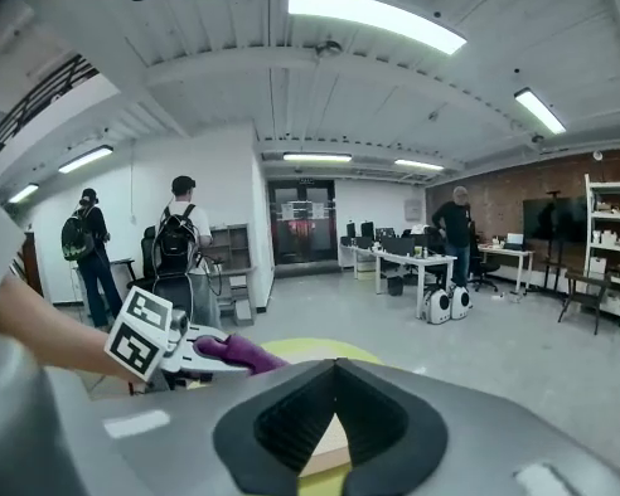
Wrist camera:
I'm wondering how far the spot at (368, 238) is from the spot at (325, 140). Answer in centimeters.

184.7 cm.

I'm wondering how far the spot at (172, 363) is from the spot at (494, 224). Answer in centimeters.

470.2 cm.

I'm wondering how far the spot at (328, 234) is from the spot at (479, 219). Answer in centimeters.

353.7 cm.

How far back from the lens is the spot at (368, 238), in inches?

124.9 in.

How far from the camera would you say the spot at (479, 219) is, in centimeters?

316.1 cm.

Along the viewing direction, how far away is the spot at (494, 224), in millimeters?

2793 mm.

